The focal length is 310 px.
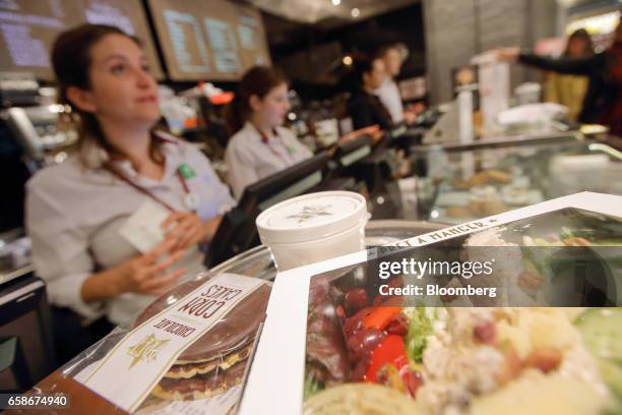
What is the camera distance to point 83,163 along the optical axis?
1.29m

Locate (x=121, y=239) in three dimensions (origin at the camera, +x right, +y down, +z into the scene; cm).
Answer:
(-79, 13, 129)

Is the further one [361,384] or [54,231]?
[54,231]

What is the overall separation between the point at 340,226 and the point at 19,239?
3635 millimetres

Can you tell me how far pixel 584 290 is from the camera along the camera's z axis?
14.1 inches

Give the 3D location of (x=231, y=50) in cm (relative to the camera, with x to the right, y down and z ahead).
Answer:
(-131, -258, 505)

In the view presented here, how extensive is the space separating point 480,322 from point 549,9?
671cm

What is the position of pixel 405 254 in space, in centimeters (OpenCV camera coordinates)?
(13, 7, 44)

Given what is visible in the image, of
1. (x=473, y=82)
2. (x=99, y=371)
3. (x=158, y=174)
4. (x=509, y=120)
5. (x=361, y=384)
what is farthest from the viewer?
(x=473, y=82)

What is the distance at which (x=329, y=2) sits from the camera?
5469 millimetres

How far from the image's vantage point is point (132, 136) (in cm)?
147

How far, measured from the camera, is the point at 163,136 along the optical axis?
162cm

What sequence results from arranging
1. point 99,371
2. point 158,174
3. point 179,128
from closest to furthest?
point 99,371
point 158,174
point 179,128

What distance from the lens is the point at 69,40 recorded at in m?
1.31

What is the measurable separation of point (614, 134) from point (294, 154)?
2723 mm

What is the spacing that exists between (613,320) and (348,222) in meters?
0.33

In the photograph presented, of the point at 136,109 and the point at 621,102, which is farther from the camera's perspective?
the point at 621,102

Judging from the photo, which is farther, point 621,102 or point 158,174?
point 621,102

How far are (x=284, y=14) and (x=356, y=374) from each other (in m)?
6.83

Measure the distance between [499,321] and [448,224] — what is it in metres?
0.34

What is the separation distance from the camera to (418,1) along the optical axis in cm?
668

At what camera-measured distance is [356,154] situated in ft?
3.97

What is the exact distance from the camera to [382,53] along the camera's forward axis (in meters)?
3.59
